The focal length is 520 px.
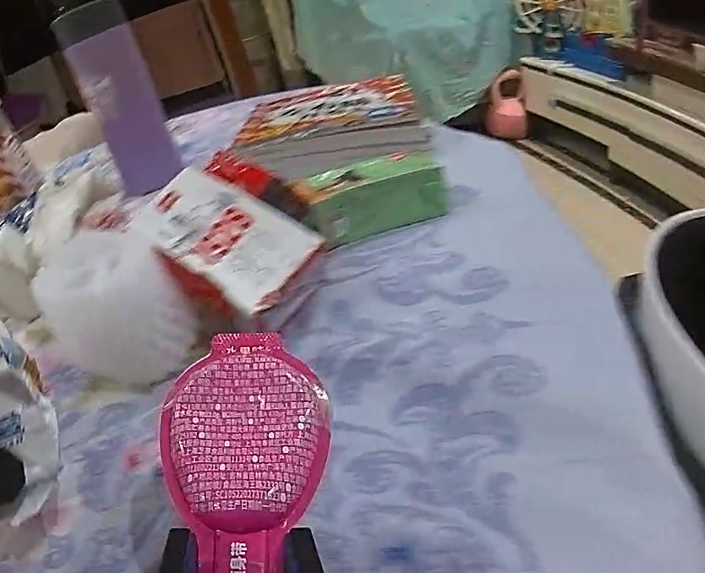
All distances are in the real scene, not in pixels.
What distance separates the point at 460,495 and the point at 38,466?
130mm

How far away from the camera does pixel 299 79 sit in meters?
2.487

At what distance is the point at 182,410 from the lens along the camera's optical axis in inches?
4.72

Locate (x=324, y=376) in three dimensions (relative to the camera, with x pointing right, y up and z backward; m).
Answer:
(-0.011, -0.035, -0.203)

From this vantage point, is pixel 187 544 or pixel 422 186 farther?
pixel 422 186

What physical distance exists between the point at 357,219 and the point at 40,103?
11.956 ft

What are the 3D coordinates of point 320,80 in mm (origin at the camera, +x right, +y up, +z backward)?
(-107, 1020, -2431)

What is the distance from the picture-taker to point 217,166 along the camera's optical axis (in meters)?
0.283

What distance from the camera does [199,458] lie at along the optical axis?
0.111 metres

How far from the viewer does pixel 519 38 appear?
5.503 ft

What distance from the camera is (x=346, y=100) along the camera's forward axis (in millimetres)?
486

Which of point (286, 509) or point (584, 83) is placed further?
point (584, 83)

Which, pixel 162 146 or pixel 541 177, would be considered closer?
pixel 162 146

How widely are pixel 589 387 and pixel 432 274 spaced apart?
3.79 inches

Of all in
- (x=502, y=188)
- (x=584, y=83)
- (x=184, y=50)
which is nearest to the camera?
(x=502, y=188)

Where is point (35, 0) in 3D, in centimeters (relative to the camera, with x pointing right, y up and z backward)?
(-192.1, 212.2, -269.2)

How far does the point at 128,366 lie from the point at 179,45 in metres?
3.678

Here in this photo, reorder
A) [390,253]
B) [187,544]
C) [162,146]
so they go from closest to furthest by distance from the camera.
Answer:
[187,544]
[390,253]
[162,146]

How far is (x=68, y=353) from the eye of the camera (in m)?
0.215

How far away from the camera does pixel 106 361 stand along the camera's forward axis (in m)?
0.209

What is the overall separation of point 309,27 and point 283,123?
2.008 m

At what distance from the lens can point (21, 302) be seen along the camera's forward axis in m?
0.276

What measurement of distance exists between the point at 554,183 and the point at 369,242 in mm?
1404
